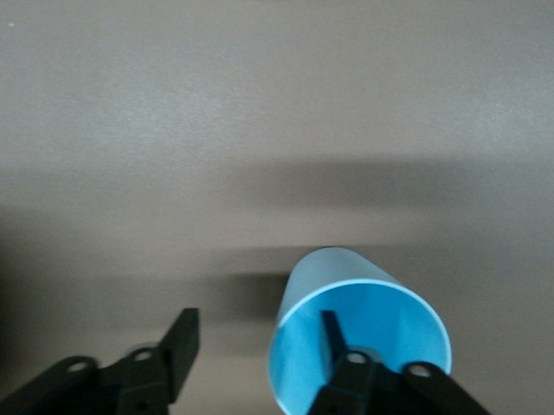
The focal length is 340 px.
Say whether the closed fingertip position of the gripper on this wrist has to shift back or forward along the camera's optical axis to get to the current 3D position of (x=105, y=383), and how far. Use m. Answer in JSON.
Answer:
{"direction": "back", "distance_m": 0.058}

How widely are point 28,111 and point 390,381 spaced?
0.793 ft

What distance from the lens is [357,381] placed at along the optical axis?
0.328 ft

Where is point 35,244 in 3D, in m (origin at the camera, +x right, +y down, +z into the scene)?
(-0.160, 0.022, 0.218)

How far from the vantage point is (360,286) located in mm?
218

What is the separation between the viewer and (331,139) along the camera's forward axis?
205 mm

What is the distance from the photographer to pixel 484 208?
0.21 meters

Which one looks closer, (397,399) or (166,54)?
(397,399)

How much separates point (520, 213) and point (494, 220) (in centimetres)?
1.7

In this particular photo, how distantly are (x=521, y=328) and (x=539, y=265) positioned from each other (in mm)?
45

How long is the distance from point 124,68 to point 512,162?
24.3cm

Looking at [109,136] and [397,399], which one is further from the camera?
[109,136]

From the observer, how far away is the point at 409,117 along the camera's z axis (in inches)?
7.94

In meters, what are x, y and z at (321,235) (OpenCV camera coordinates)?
(0.027, 0.016, 0.215)

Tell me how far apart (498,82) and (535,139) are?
0.139ft

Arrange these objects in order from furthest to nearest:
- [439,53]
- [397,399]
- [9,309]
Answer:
[9,309], [439,53], [397,399]

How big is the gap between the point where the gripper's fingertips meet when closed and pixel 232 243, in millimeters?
70

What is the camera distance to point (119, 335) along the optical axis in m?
0.23

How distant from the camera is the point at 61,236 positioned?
0.22 m

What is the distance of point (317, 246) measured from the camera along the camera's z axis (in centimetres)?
21.7

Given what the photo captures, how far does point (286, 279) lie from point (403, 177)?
99mm

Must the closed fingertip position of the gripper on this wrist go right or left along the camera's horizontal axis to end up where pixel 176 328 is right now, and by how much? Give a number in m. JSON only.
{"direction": "left", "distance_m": 0.032}

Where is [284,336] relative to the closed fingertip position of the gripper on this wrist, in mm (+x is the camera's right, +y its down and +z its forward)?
(13, 5, 16)

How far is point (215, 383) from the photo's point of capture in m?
0.23

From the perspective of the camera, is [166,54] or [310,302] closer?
[166,54]

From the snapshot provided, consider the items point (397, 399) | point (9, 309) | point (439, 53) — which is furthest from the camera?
point (9, 309)

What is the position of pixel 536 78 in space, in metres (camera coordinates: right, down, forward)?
(0.152, -0.079, 0.197)
